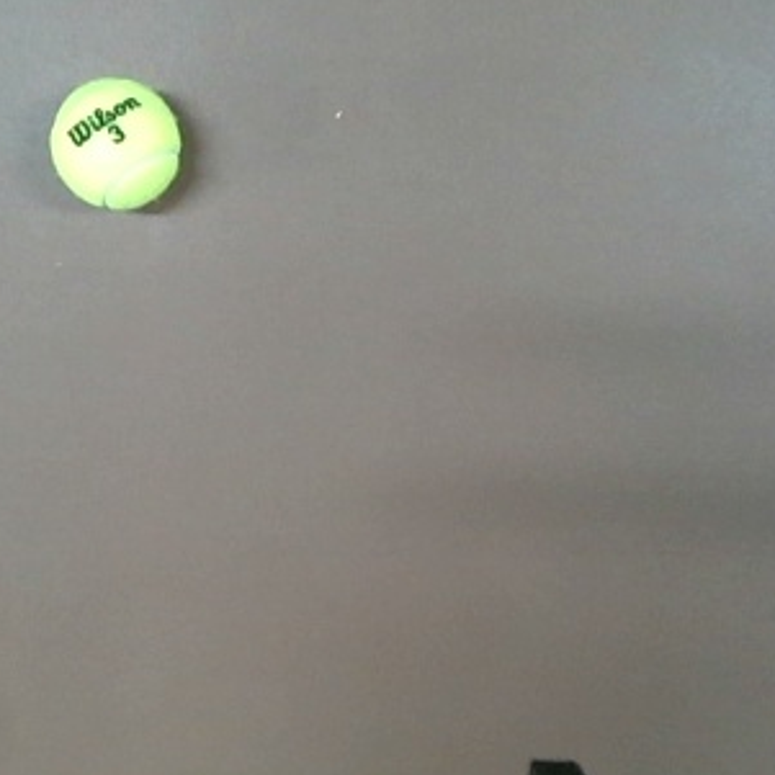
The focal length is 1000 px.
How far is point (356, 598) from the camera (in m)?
0.635
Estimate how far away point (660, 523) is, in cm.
61.9
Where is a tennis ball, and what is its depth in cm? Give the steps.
Position in the image: (114, 142)
Edges: (52, 129), (180, 158)
Size in pixels = √((180 - 52)² + (158 - 129)²) = 131 px
Real size ≈ 6.8 cm
Depth = focal length · real size / size in pixels = 1000 · 6.8 / 131 = 51.9 cm
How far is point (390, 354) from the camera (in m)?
0.598
